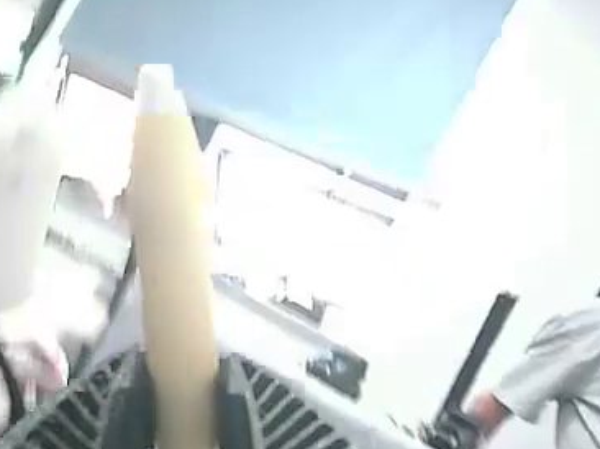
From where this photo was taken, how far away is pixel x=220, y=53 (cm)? 245.1 centimeters
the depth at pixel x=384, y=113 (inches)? 88.1 inches
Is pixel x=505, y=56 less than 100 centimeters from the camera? No
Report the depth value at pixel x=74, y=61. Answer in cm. 261.1 centimeters
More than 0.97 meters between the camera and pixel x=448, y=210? Yes
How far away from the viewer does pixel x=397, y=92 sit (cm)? 224.0 centimeters
